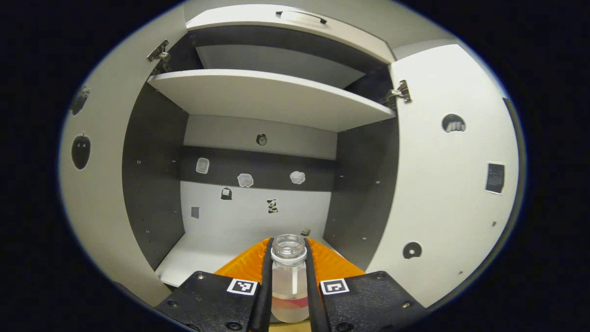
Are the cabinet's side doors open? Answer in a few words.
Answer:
Yes, they're open.
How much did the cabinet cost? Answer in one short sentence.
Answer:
The photo doesn't show what the cabinet cost, so I can't tell.
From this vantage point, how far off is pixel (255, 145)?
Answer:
About 16.8 inches from the camera.
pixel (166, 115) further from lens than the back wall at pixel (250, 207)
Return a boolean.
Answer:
false
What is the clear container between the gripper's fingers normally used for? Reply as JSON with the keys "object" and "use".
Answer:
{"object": "clear container", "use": "holding liquids or other contents"}
